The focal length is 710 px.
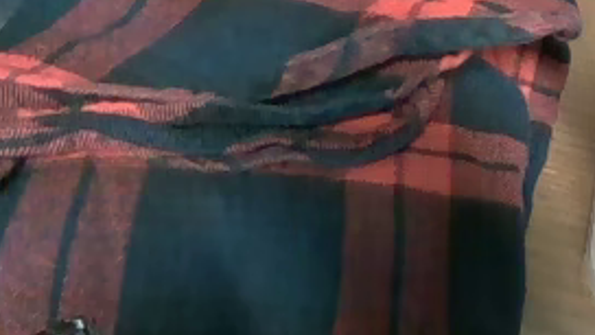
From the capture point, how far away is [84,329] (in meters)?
0.100

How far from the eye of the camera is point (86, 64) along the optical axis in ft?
0.680

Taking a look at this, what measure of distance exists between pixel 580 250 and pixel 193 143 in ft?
0.405

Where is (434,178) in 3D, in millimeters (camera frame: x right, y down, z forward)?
(37, 3, 187)

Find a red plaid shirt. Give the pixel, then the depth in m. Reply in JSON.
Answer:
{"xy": [167, 143], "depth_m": 0.190}

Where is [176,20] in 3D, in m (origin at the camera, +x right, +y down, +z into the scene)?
(-0.034, -0.043, 0.213)

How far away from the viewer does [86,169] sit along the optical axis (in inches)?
7.45

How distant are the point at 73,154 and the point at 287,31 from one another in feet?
0.212

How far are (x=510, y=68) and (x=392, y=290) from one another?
8.4 cm

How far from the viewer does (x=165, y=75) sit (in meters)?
0.202

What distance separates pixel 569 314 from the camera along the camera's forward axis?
20.7 cm

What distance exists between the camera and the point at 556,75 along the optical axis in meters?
0.238

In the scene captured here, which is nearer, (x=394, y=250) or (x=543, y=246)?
(x=394, y=250)

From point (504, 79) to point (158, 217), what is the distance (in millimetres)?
105

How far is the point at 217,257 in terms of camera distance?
17.9 centimetres

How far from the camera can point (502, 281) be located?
17.8 centimetres
